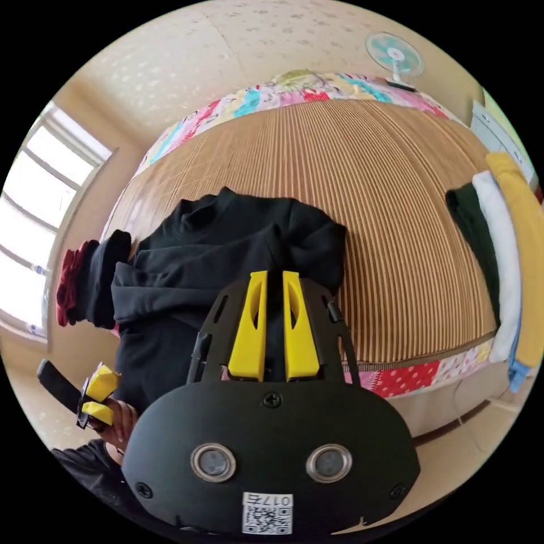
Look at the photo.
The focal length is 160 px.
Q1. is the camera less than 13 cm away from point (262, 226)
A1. no

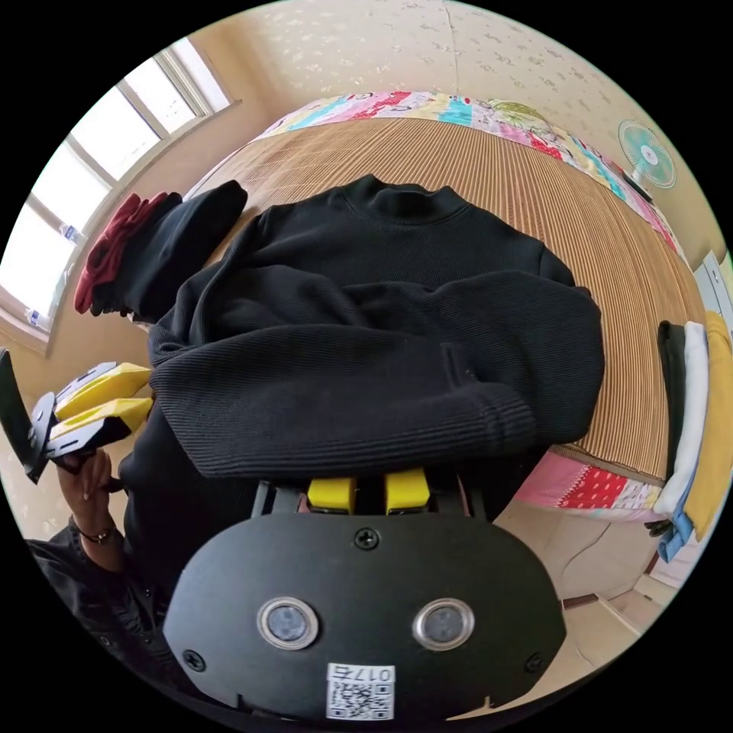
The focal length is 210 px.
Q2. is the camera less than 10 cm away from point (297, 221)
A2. no

